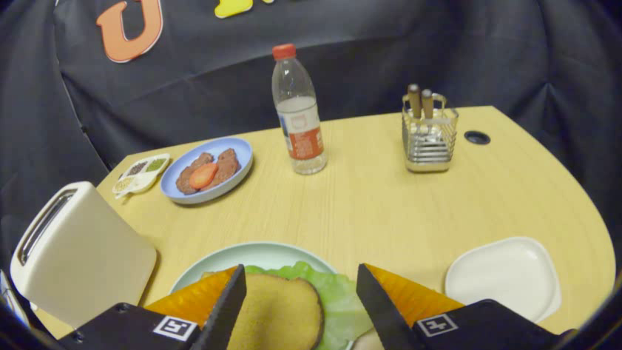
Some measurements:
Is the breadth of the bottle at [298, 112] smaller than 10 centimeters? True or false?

true

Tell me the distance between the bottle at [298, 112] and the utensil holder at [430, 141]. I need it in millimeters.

208 millimeters

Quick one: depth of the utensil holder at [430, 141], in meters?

0.328 meters

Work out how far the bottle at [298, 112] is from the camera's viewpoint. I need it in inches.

13.6 inches

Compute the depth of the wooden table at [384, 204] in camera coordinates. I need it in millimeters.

314 millimeters

